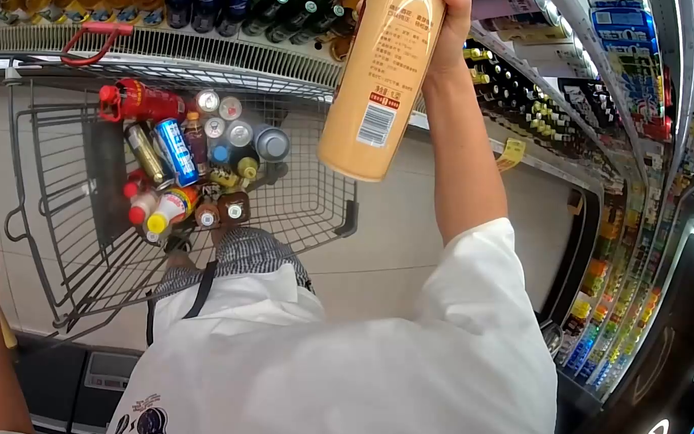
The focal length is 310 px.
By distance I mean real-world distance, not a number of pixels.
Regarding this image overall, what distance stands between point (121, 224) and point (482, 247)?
0.703 meters

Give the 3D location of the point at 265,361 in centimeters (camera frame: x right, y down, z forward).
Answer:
(-6.7, 13.2, 25.4)

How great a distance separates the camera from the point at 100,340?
4.012ft

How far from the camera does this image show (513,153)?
1395 millimetres

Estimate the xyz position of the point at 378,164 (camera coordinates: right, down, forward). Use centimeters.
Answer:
(3.3, -5.2, 31.0)

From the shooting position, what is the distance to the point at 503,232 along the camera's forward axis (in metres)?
0.336

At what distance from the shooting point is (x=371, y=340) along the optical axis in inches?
10.21

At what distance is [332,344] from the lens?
26.0 cm

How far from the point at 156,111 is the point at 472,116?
625 millimetres

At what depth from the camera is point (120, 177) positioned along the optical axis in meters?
0.560

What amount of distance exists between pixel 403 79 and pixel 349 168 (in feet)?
0.344

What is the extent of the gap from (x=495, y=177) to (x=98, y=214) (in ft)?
2.257

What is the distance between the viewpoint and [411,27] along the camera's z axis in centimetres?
23.0

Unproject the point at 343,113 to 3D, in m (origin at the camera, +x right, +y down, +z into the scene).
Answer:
(-0.001, -0.098, 0.288)

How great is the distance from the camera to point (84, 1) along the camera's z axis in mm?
342

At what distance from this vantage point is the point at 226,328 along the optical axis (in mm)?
349

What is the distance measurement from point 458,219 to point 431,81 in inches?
6.32
